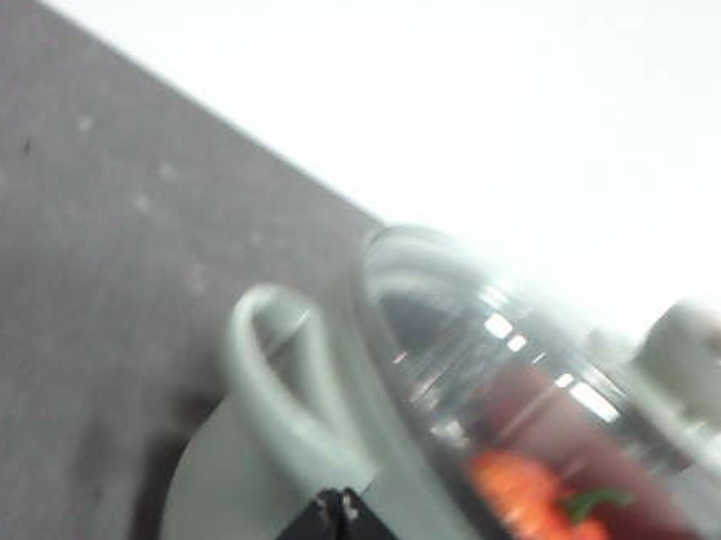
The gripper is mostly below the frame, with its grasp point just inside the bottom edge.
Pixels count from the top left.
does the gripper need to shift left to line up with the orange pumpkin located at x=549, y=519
no
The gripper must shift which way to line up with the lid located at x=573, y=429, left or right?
right
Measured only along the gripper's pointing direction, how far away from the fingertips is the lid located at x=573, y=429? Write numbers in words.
nineteen centimetres
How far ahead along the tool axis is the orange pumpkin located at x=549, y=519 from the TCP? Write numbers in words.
fifteen centimetres
